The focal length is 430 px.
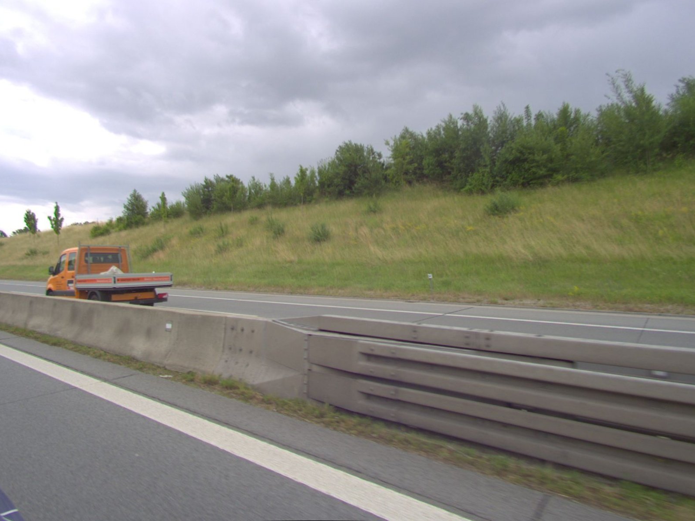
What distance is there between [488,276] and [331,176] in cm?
2513

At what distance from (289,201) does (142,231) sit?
24.5 metres

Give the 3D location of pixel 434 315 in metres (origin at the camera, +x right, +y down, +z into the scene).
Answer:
(2.65, 1.65, 13.61)

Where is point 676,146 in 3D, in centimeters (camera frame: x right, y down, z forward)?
(2128, -717, 2965)

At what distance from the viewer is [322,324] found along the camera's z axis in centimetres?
1185

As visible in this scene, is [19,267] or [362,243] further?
[19,267]

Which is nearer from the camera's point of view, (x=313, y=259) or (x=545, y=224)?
(x=545, y=224)

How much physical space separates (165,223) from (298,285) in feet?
131

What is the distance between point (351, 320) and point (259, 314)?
130 inches

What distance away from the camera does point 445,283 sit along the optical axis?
20.5 m

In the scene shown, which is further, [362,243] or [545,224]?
[362,243]

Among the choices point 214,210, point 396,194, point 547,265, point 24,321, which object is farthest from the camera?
point 214,210

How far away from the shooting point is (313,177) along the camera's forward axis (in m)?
45.5

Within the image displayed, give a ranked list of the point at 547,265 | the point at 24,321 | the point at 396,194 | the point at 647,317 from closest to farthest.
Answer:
1. the point at 24,321
2. the point at 647,317
3. the point at 547,265
4. the point at 396,194

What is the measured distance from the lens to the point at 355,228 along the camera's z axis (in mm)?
32255

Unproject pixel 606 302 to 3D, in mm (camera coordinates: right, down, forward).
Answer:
(8945, 1413, 15718)

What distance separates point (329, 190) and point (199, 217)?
2013 cm

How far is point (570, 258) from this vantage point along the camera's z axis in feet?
63.8

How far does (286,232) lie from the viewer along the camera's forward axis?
3593cm

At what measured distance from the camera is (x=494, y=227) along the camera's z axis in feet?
81.3

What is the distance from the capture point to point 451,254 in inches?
906

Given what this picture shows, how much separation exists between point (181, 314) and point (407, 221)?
20.8 m

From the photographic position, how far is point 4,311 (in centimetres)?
1072
